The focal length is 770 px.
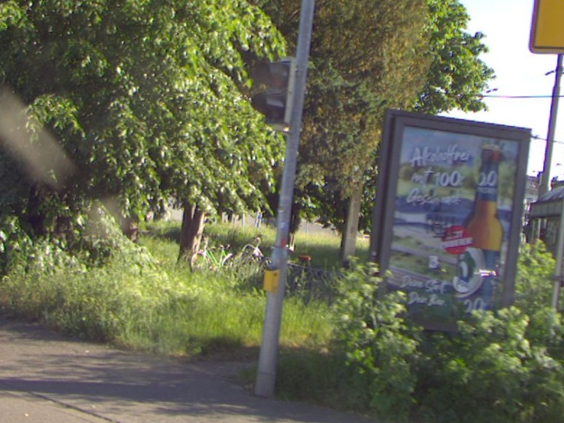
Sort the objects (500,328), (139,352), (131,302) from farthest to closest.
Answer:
(131,302) → (139,352) → (500,328)

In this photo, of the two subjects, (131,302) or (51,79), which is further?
(51,79)

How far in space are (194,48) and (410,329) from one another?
4130 mm

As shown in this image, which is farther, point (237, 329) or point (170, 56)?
point (170, 56)

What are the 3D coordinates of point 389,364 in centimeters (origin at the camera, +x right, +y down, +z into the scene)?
(92, 128, 680)

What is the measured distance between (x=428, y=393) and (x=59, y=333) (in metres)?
3.94

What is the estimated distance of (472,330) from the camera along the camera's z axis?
6977 millimetres

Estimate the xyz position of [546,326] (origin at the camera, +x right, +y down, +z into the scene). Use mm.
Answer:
(2416, 1032, 7401)

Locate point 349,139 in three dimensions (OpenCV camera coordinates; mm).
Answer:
(1225, -1285, 14719)

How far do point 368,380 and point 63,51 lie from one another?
5.48 metres

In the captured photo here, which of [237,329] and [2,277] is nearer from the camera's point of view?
[237,329]

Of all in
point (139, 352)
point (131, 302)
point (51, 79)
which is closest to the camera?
point (139, 352)

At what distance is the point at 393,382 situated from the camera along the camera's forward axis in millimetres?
6921

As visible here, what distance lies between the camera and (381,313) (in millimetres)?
6905

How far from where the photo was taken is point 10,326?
836cm

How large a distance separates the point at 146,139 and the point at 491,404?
4.59m

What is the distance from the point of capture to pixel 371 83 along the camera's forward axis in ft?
51.6

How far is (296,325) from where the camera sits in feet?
33.1

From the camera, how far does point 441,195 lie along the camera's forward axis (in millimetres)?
7340

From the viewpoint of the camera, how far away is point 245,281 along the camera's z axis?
13.5 meters

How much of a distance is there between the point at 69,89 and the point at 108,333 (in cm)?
344

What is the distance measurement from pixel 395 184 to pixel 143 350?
3.05 m

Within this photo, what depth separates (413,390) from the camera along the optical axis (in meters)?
6.66
